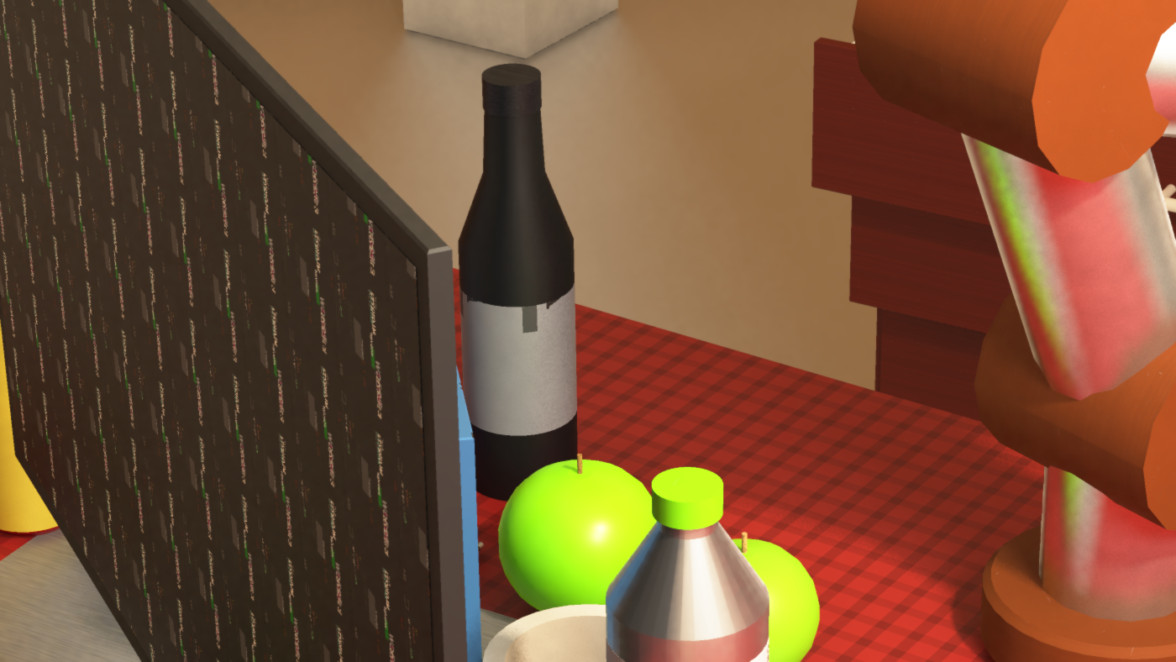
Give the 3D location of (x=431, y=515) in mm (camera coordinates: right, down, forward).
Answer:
(-49, 58, 1005)

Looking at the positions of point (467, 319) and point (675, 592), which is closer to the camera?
point (675, 592)

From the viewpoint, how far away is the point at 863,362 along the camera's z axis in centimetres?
386.0

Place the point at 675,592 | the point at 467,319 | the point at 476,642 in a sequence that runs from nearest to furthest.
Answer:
the point at 675,592, the point at 476,642, the point at 467,319

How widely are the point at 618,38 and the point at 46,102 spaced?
3458 mm

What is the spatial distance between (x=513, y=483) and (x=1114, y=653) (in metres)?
0.352

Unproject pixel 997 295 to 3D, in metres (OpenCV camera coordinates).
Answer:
(0.368, -0.032, 2.895)

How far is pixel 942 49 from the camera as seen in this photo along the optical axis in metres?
1.342

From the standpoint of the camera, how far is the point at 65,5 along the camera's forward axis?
4.304 ft

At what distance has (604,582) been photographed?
155.5 centimetres

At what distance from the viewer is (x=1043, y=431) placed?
149.3cm

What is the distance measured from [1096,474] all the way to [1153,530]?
0.048 m

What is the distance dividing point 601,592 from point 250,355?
434 millimetres

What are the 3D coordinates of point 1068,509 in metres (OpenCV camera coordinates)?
(0.226, 0.084, 1.510)

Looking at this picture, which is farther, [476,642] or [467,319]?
[467,319]

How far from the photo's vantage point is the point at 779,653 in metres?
1.508

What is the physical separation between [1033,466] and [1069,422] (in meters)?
0.254

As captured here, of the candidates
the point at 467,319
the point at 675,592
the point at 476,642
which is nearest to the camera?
the point at 675,592

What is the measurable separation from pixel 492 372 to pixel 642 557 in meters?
0.330

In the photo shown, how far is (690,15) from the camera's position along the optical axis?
16.031ft

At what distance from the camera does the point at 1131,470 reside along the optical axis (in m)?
1.452

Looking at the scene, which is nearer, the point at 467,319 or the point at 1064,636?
the point at 1064,636

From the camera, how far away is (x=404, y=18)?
4.837 m
